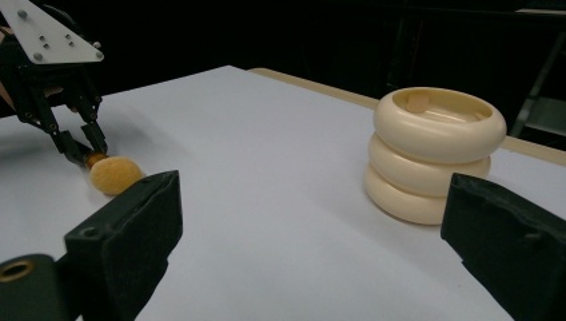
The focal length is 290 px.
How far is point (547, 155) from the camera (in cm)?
37.9
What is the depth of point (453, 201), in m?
0.09
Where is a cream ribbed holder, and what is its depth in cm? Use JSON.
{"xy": [437, 137], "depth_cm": 21.3}
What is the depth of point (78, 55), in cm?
28.0
